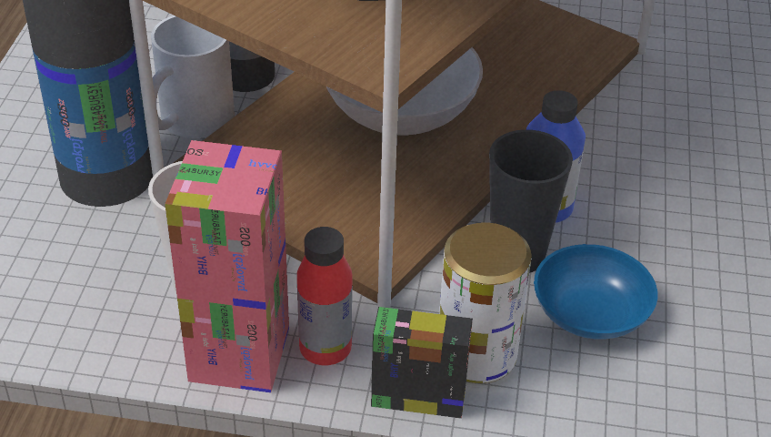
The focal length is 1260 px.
- Guess how far the box at pixel [230, 263] is from the lens.
- 90.5 cm
- In this picture, how far from the camera is the bowl at pixel [595, 290]?
- 108.5 cm
- depth from camera for the bottle at pixel [325, 299]
- 96.9 cm
- Tell me how far it is between the box at pixel [230, 263] and the bottle at pixel [325, 299].
- 9.5 cm
- Which is nearer in depth, the surface at [431, 396] or the surface at [459, 217]?
- the surface at [431, 396]
